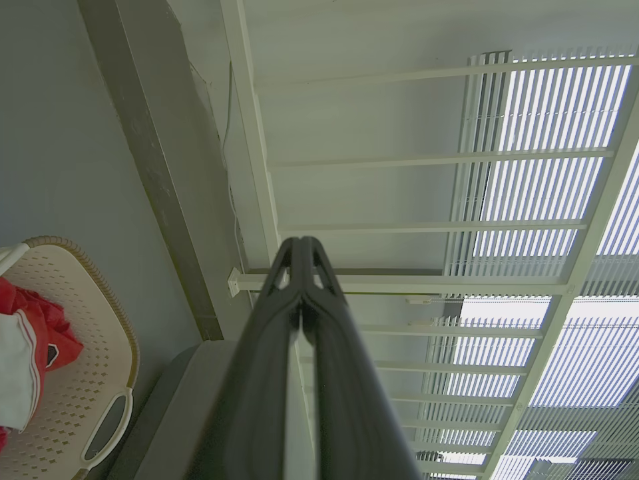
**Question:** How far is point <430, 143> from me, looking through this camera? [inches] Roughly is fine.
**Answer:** 34 inches

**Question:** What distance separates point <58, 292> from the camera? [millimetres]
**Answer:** 414 millimetres

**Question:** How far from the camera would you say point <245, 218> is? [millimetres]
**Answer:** 1117 millimetres

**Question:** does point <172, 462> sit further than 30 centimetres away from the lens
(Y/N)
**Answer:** Y

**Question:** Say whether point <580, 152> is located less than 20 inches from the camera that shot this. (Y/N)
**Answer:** N

